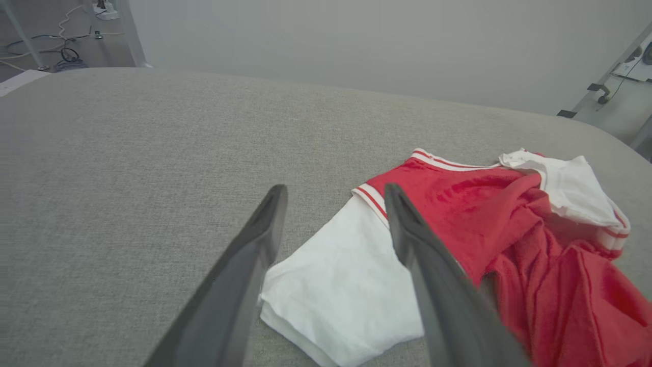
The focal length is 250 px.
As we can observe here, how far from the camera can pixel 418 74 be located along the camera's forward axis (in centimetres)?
61.5

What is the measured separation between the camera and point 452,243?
0.189 m

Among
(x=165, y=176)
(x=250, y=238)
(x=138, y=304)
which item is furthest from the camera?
(x=165, y=176)

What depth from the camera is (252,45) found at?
55.2 centimetres

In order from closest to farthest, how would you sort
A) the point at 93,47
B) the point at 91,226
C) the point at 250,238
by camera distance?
1. the point at 250,238
2. the point at 91,226
3. the point at 93,47

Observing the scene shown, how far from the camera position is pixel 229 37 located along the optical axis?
0.539 meters

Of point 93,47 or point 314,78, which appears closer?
point 314,78

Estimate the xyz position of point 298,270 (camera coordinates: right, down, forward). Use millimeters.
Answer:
(-19, 65, 171)

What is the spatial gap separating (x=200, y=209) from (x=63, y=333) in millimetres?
103

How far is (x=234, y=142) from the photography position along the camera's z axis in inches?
9.81

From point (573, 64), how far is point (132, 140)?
943 mm

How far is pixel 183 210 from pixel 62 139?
153 millimetres

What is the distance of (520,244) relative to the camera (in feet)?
0.606

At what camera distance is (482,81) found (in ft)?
2.086

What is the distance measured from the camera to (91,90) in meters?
0.289

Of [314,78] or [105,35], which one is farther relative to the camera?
[105,35]

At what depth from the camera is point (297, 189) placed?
22.1 centimetres

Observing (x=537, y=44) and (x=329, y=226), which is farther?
(x=537, y=44)

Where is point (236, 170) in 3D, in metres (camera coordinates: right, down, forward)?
(-0.080, -0.004, 0.225)

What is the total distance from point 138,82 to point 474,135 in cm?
45.2

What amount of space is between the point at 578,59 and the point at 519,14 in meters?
0.240

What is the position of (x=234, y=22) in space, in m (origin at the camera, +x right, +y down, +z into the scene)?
(-0.193, -0.323, 0.518)

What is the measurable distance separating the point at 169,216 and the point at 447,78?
26.54 inches
